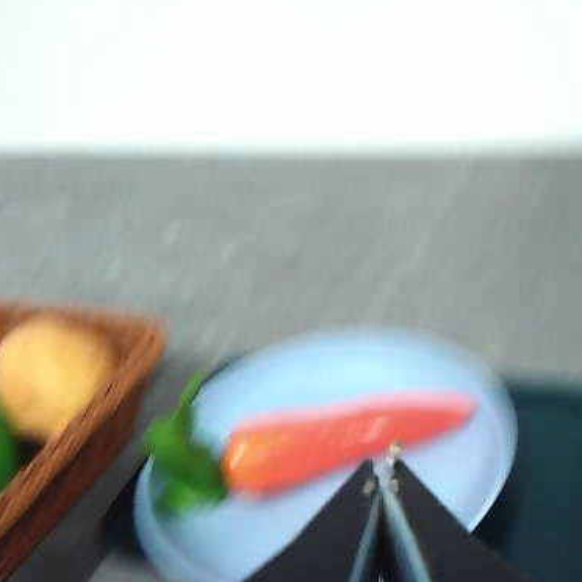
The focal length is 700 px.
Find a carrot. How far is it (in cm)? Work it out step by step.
Pixel: (280, 449)
Endpoints: (221, 466), (468, 396)
Apparent size = √((468 − 221)² + (466 − 396)²) = 257 px
True size ≈ 14.5 cm
Depth = focal length × true size / apparent size = 700 × 14.5 / 257 = 39.5 cm
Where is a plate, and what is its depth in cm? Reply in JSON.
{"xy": [207, 548], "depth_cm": 36.3}
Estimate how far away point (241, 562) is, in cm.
35.6
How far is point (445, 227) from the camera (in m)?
0.633
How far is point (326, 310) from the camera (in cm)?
55.2
